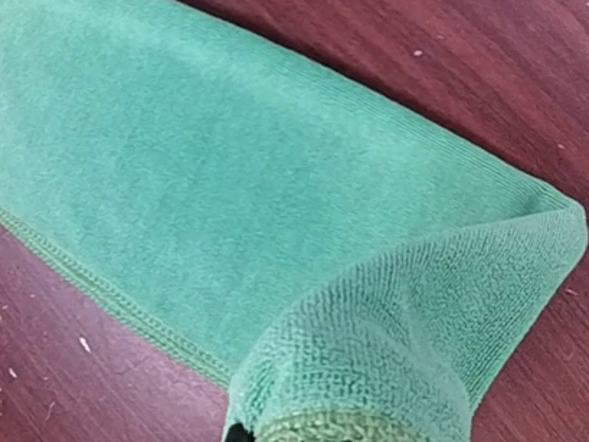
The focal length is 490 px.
1. What is the distance between the camera and point 516,275 in mm?
160
2. Distance of point 553,183 from the lens in mm?
199
3. What's the as-the-crow-flies distance from point 127,249 to point 172,441 in mm?
107
4. From point 7,153, how far is point 300,354 in mm?
225
5. Are the camera and point 172,441 separated by more than 400 millimeters? Answer yes or no.
No
6. Give me the range from the camera to point 7,153. Give it in mm.
235
7. Give the depth of point 127,249 relative to the camera. Give it in mm.
230
